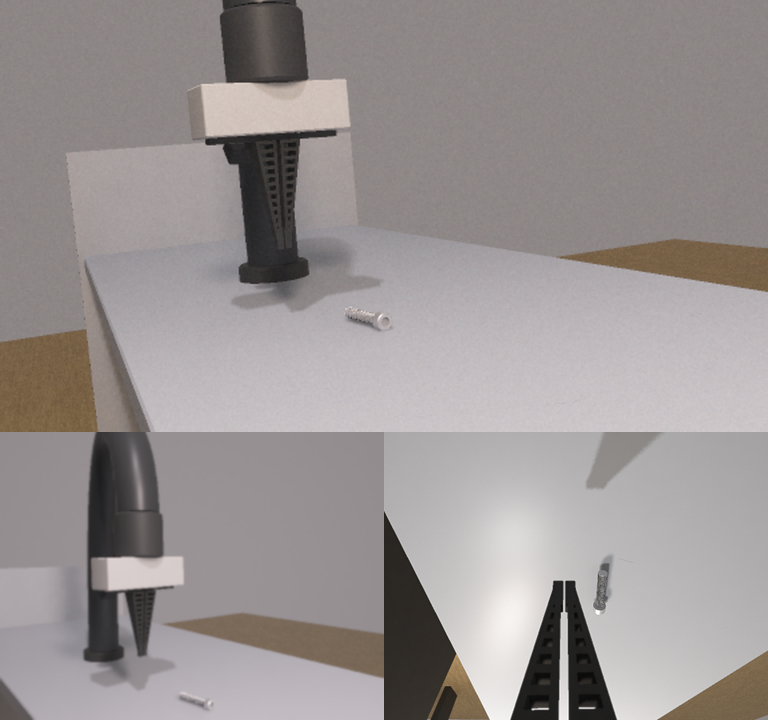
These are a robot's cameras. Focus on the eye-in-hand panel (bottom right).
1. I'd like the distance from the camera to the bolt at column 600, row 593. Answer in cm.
It's 21.3 cm away.
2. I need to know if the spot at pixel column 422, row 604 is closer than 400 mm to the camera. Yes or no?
no
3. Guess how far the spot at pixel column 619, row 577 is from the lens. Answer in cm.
That's 21.5 cm.
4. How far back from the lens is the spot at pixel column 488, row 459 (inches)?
The camera is 5.1 in from the spot at pixel column 488, row 459.
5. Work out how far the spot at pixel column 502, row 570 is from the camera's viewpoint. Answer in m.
Depth: 0.200 m.
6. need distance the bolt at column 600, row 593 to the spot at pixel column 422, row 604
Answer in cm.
My estimate is 75.3 cm.
